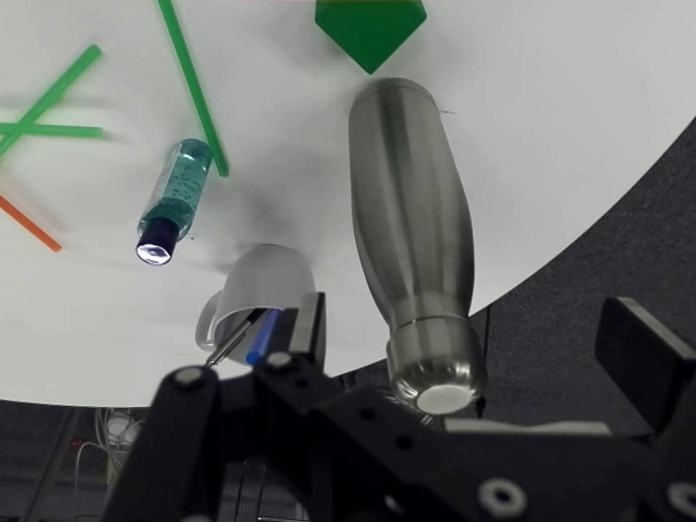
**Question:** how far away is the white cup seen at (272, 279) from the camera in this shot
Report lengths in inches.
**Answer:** 19.4 in.

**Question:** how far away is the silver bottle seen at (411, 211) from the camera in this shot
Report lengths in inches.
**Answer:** 10.6 in.

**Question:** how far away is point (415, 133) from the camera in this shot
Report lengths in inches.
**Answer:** 13.1 in.

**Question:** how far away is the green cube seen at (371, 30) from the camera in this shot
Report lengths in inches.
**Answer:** 13.7 in.

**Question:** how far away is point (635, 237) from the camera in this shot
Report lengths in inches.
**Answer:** 61.1 in.

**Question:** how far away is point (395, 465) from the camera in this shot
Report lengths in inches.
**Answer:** 3.2 in.

